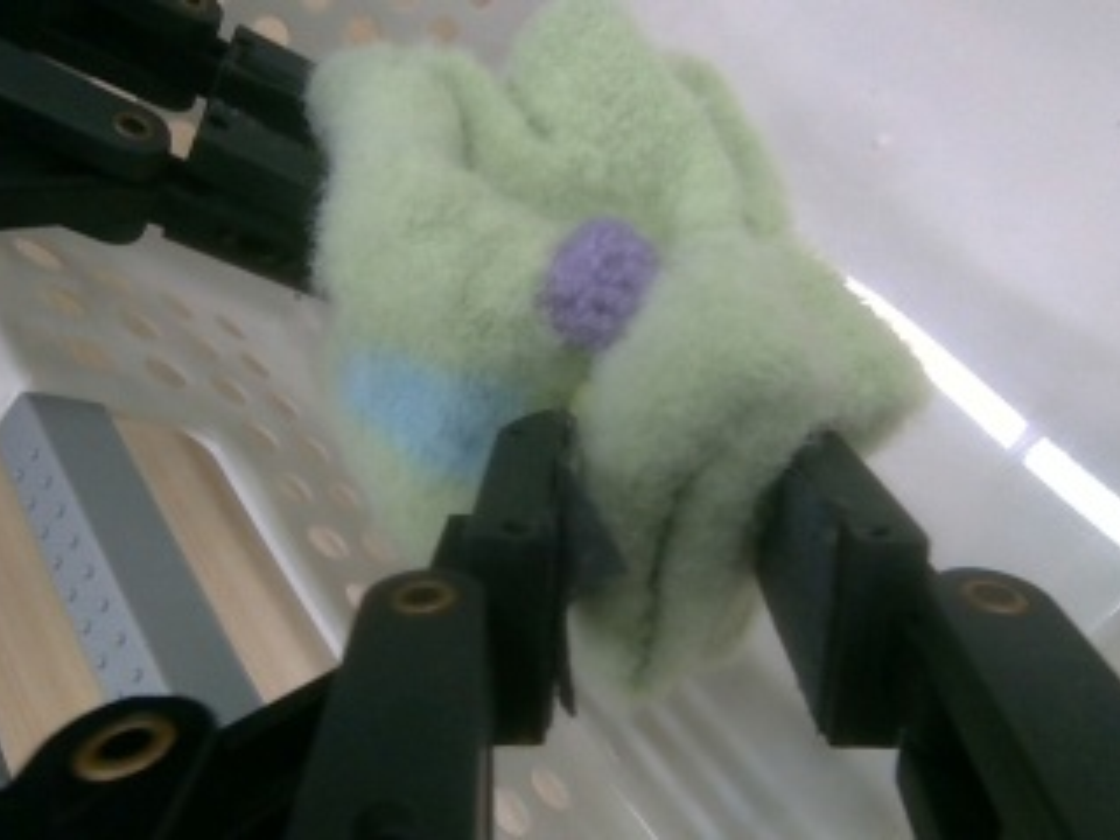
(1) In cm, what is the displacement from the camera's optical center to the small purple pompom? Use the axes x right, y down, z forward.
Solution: (0.2, -1.8, 9.0)
